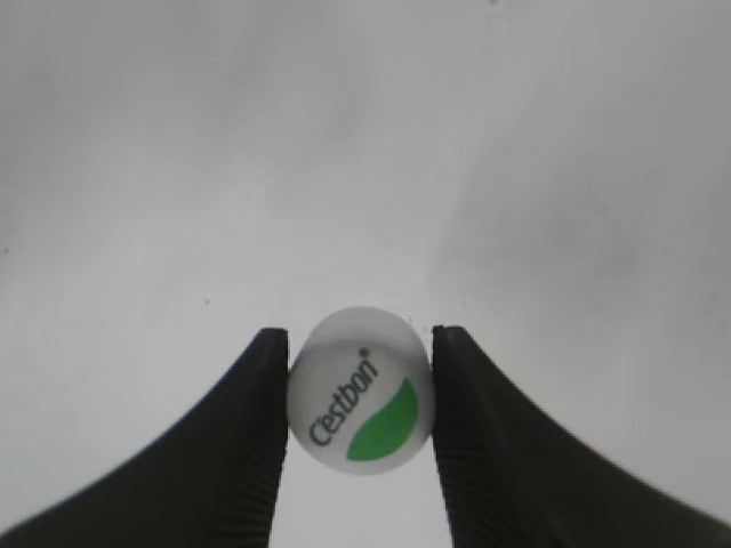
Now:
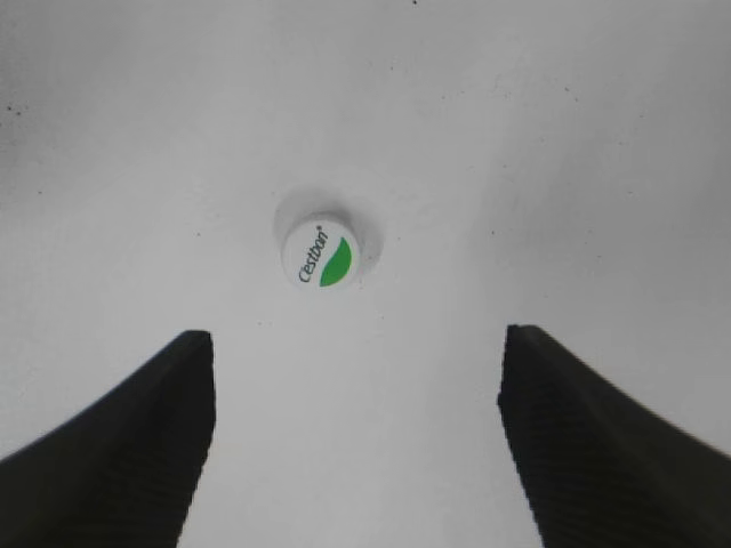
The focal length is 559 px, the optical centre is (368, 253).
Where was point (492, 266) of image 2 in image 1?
[584, 337]
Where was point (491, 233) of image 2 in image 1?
[584, 295]
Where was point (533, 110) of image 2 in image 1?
[647, 135]
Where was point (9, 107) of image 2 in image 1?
out of view
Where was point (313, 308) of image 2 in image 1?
hidden
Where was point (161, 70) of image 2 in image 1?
[154, 93]
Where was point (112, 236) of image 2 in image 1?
[98, 304]
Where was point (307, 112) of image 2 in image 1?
[345, 144]
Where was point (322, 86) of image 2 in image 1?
[364, 109]
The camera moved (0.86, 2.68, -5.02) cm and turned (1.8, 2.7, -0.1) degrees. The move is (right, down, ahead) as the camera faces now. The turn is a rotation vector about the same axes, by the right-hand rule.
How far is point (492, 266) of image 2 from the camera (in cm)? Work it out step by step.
In image 1: (584, 337)
Lens distortion: small
Without the rotation = (584, 337) rotated by (-1.8, -2.7, 0.1) degrees = (555, 354)
Disparity in y = 354 - 266 = 88 px
Pixels from centre = 354 - 253 = 101 px
Depth = (focal length * move down - pixels from centre * move ahead) / disparity = (559 * 2.68 - 101 * (-5.02)) / 88 = (1498.12 - (-507.02)) / 88 = 2005.14 / 88 = 22.8 cm
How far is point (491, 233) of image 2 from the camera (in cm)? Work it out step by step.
In image 1: (584, 295)
Lens distortion: small
Without the rotation = (584, 295) rotated by (-1.8, -2.7, 0.1) degrees = (555, 312)
Disparity in y = 312 - 233 = 79 px
Pixels from centre = 312 - 253 = 59 px
Depth = (focal length * move down - pixels from centre * move ahead) / disparity = (559 * 2.68 - 59 * (-5.02)) / 79 = (1498.12 - (-296.18)) / 79 = 1794.3 / 79 = 22.7 cm
